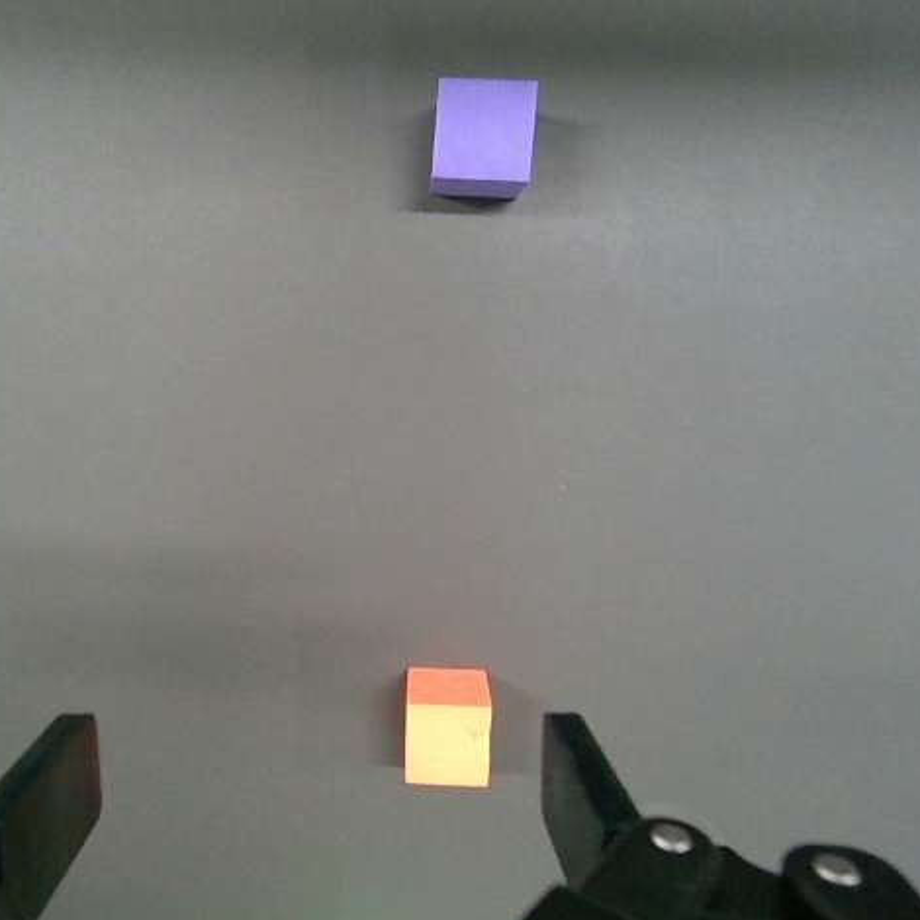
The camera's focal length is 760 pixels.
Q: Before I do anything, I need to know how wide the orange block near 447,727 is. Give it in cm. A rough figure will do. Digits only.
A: 6
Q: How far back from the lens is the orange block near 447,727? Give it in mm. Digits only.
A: 542
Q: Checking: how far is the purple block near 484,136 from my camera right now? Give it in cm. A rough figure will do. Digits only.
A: 47
